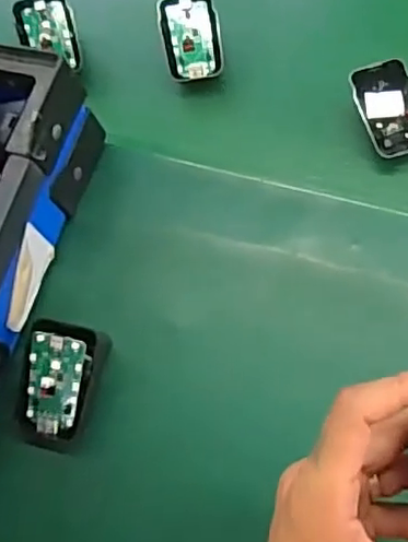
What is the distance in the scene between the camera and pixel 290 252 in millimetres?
459

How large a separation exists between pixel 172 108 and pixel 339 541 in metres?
0.363

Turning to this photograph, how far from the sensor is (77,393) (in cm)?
42.6

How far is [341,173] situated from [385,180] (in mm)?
33

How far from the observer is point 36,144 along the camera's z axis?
0.415 metres

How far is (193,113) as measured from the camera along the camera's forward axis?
20.55 inches

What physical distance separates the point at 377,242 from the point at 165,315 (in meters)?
0.153

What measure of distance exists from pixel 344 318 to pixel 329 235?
0.189 ft

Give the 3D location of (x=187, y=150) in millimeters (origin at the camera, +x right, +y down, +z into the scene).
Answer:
(-11, -93, 503)

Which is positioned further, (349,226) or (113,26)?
(113,26)

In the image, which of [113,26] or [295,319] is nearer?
[295,319]

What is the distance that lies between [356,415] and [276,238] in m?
0.226

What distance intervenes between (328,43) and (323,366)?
276 mm

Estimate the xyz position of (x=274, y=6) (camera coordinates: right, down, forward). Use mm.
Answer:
(61, -233, 555)

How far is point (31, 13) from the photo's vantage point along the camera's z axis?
533 mm

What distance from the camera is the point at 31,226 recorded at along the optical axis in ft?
1.456

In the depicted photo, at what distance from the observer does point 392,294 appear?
1.427ft

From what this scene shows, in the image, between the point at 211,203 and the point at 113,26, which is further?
the point at 113,26

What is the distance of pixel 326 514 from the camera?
24.9cm

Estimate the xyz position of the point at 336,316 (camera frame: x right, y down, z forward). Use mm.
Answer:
(91, 30, 448)

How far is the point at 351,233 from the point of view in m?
0.447
